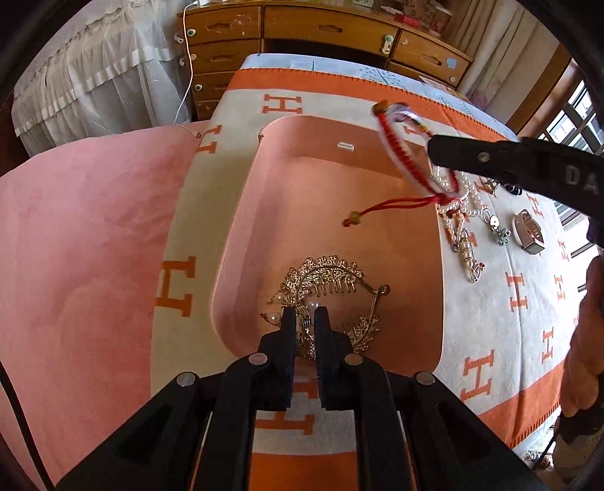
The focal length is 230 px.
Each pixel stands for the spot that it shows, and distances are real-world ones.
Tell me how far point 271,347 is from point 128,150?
0.510m

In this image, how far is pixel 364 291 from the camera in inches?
6.28

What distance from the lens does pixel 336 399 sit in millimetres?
63

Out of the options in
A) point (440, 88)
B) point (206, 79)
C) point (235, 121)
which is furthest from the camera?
point (206, 79)

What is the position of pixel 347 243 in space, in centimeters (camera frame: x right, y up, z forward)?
(3.5, 1.0, 17.2)

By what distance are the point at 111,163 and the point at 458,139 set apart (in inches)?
21.86

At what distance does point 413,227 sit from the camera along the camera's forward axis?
17.0 cm

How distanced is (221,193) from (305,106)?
0.154 m

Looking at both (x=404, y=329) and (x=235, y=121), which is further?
(x=235, y=121)

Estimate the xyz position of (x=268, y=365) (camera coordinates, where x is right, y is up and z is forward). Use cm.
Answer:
(-1.1, -3.7, 7.2)

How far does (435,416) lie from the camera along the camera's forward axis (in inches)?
1.74

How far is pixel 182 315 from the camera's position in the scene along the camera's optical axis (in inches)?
5.68

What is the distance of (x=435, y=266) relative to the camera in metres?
0.130

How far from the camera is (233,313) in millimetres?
144

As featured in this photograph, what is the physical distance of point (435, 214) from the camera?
0.136 metres

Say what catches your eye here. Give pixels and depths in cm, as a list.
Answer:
- pink open box (302, 173): 19.1 cm
- gold hair comb (325, 276): 16.0 cm

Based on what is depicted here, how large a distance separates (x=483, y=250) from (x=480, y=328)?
83mm

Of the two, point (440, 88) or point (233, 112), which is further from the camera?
point (440, 88)
